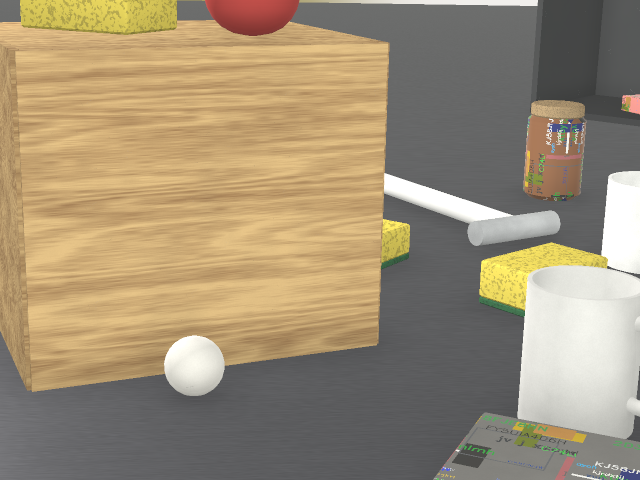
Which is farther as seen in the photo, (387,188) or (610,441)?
(387,188)

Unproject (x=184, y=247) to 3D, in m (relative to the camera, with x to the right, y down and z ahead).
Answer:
(-0.099, 0.005, 0.821)

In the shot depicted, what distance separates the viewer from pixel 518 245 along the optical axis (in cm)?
121.3

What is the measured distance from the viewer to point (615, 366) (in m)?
0.724

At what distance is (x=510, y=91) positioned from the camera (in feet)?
7.977

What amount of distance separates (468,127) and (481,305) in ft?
3.238

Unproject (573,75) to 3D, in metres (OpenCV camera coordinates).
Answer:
(0.504, -0.327, 2.232)

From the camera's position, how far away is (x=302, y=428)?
2.470ft

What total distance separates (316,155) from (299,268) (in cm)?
8.8

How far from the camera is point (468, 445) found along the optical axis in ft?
2.274

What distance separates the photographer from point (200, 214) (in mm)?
820

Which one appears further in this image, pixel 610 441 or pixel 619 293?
pixel 619 293

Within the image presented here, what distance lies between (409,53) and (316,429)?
8.265ft

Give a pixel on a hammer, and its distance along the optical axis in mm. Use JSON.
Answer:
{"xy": [468, 212], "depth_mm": 1281}

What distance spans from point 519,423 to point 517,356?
169 millimetres

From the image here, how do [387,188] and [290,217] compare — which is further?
[387,188]

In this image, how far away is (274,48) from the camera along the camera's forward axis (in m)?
0.810

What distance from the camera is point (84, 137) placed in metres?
0.772

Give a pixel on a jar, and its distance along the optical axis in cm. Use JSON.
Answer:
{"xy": [554, 150], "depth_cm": 140.0}
